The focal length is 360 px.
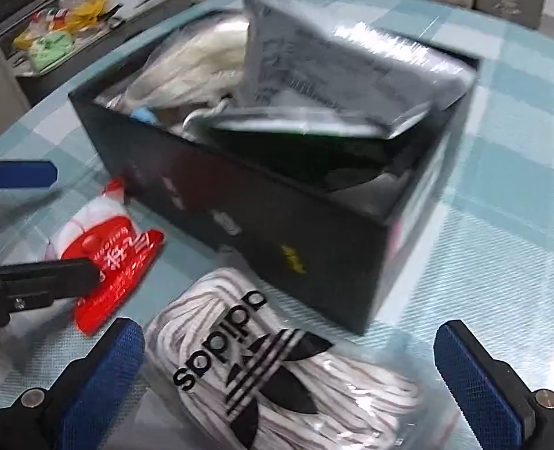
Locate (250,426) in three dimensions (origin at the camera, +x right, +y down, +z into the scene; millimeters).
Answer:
(-9, 63, 99)

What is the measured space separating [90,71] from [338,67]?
1.217 feet

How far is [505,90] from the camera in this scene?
24.0 centimetres

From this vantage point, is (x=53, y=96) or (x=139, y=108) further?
(x=53, y=96)

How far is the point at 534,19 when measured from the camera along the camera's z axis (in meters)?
1.140

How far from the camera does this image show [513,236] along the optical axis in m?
0.156

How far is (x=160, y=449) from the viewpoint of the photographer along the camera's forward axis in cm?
11.6

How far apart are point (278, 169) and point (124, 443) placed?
0.416 feet

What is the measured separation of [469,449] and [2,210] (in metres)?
0.332

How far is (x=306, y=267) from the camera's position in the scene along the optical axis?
0.122m

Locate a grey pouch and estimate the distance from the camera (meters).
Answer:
(330, 79), 0.120 meters

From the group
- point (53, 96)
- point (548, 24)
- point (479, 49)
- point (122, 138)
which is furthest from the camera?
point (548, 24)

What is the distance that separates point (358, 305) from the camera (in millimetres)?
119

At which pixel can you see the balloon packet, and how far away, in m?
(110, 253), 0.156 m

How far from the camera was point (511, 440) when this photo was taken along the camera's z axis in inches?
2.13

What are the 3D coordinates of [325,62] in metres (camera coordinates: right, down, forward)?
(0.016, -0.056, 0.114)

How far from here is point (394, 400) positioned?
10.2 cm

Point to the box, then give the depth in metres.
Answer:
(301, 229), 0.105 metres

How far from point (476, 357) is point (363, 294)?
1.66 inches

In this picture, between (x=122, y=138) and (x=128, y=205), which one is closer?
(x=122, y=138)
